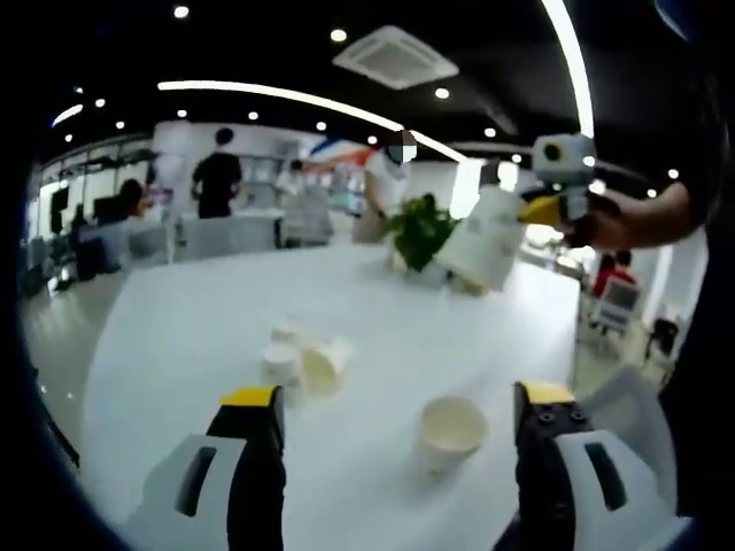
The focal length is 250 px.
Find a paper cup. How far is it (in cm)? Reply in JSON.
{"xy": [453, 427], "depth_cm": 21.3}
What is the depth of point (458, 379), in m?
0.410
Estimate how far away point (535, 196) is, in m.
0.251
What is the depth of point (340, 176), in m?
4.686
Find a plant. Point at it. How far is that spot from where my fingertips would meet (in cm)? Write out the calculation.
Where the fingertips would meet: at (388, 376), depth ≈ 12.4 cm
Plant: at (419, 230), depth ≈ 80.3 cm
Forward = object depth - fingertip depth = 80.3 - 12.4 = 67.9 cm
Right of the fingertips ≈ 9.1 cm
Down from the fingertips ≈ -22.6 cm
Straight-line distance = sqrt(forward^2 + right^2 + down^2) = sqrt(67.9^2 + 9.1^2 + (-22.6)^2) = 72.1 cm
